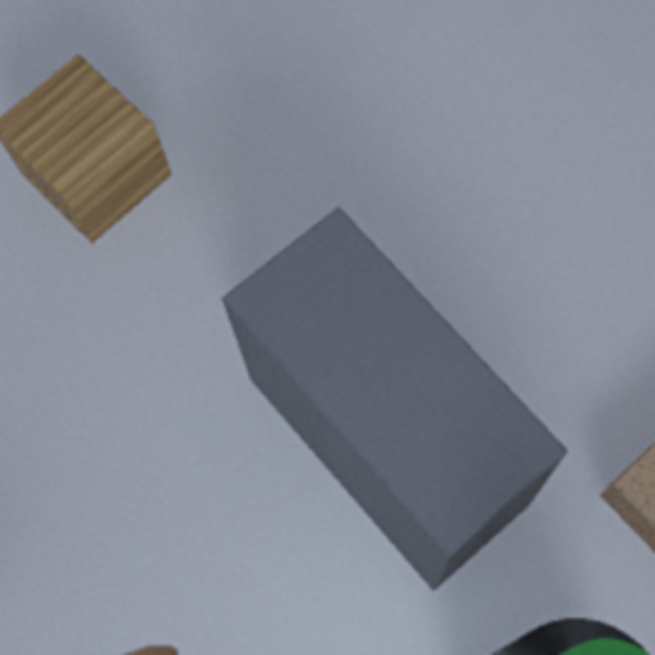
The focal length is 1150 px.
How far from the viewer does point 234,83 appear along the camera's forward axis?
17.37 inches

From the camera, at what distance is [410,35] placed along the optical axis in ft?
1.461

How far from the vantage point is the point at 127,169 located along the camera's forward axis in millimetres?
402

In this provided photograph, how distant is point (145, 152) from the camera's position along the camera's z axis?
402 millimetres

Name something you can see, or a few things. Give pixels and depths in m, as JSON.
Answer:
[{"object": "block", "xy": [85, 147], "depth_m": 0.390}, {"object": "box", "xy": [390, 398], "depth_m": 0.312}]

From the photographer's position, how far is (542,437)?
307 mm

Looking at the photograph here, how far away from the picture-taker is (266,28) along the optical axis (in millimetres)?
449
